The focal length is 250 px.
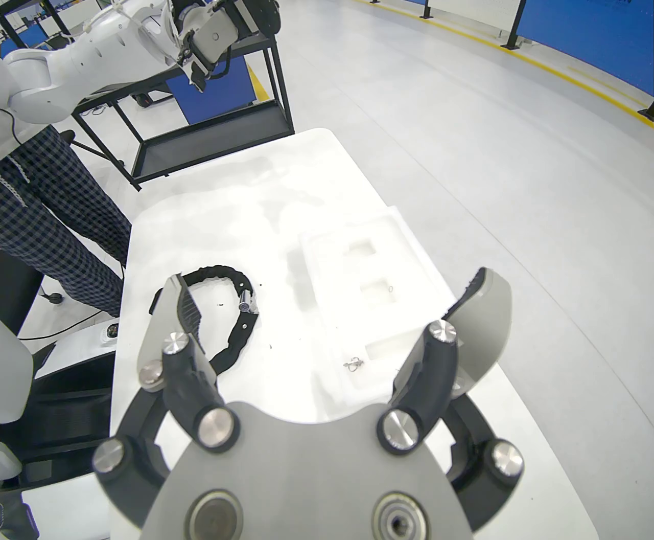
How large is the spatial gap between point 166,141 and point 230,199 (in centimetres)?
85.9

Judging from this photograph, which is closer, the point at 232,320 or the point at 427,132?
the point at 232,320

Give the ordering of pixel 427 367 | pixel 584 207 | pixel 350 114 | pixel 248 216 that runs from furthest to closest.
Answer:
pixel 350 114 > pixel 584 207 > pixel 248 216 > pixel 427 367

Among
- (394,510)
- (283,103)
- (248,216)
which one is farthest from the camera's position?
(283,103)

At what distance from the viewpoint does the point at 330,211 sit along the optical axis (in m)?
0.551

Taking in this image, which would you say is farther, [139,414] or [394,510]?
[139,414]

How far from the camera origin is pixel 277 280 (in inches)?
18.69

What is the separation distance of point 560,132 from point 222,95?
7.799 ft

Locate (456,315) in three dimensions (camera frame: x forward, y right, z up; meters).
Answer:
(0.085, 0.047, -0.020)

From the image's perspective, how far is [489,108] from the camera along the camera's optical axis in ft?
5.624

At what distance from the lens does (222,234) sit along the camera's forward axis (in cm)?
55.5

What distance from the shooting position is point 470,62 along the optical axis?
2.125m

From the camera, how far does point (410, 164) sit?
1473 mm

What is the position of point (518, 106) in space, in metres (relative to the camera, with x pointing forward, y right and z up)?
(1.703, 1.471, 1.142)

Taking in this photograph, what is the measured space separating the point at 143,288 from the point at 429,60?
2940 mm

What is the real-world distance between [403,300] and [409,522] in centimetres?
36.3

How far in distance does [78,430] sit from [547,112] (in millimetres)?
2956

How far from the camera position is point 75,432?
0.585 meters

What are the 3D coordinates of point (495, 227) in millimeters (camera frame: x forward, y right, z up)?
(1182, 868, 159)

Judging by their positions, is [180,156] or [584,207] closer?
[180,156]

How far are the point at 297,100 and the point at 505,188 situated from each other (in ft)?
5.470

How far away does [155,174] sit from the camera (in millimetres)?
1011

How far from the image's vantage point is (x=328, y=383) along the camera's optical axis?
0.367 metres
